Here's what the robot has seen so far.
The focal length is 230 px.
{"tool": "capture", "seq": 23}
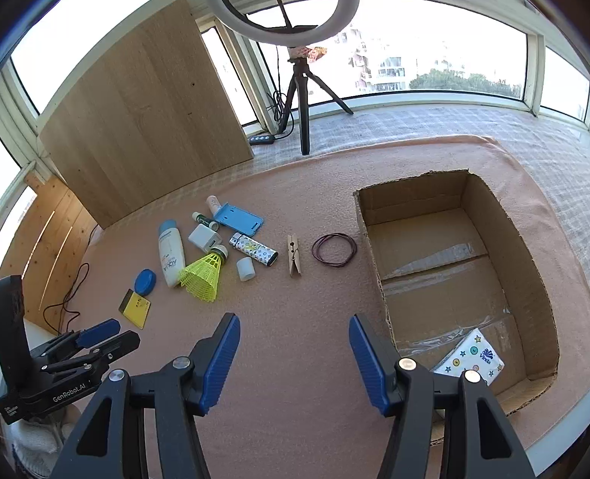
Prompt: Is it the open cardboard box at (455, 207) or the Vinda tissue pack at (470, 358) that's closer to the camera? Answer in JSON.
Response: {"value": "Vinda tissue pack"}

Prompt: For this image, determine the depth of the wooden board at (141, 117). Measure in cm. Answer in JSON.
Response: {"value_cm": 36.8}

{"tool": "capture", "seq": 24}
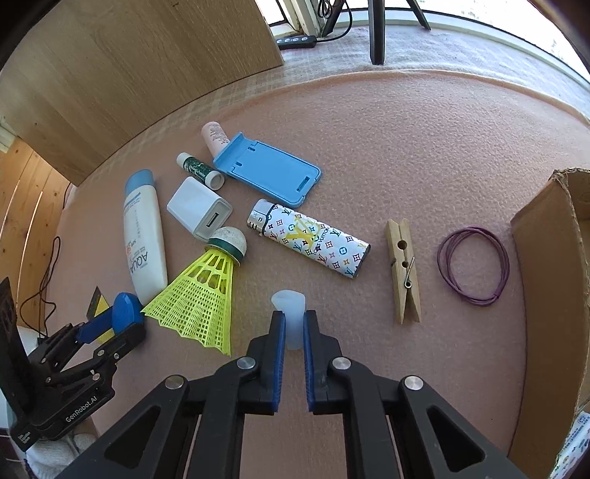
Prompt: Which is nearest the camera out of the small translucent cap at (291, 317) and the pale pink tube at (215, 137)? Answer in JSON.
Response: {"value": "small translucent cap"}

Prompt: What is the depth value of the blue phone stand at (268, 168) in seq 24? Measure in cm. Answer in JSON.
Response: {"value_cm": 16.3}

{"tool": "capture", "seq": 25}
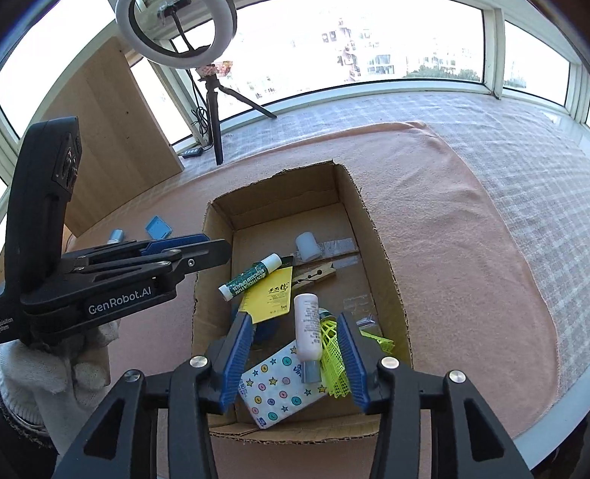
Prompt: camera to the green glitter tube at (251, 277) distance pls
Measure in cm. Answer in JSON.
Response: {"value_cm": 22.9}

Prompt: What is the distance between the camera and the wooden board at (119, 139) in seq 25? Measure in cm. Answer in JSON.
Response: {"value_cm": 40.1}

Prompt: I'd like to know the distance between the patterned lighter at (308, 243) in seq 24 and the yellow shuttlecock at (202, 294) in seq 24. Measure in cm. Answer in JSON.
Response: {"value_cm": 6.7}

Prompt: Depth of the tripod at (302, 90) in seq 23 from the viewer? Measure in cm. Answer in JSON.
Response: {"value_cm": 37.2}

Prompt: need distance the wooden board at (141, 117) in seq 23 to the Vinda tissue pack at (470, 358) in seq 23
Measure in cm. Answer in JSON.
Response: {"value_cm": 64.5}

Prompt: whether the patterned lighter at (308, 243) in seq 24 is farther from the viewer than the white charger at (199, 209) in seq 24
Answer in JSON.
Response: {"value": false}

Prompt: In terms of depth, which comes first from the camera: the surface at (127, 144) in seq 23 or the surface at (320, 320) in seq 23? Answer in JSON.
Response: {"value": "surface at (320, 320) in seq 23"}

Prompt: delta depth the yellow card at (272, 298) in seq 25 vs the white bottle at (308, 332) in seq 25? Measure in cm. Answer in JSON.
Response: {"value_cm": 4.4}

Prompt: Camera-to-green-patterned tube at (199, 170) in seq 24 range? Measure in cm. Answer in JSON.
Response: {"value_cm": 18.3}

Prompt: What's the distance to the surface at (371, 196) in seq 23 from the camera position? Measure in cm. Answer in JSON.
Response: {"value_cm": 25.5}

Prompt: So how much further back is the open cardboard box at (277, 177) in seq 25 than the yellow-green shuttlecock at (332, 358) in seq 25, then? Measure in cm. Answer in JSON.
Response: {"value_cm": 10.7}

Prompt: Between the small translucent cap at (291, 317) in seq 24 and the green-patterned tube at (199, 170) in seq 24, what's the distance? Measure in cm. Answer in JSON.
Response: {"value_cm": 14.5}

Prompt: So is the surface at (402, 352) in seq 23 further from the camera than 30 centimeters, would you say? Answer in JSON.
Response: {"value": false}

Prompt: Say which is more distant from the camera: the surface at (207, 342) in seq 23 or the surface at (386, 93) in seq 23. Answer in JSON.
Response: {"value": "surface at (386, 93) in seq 23"}

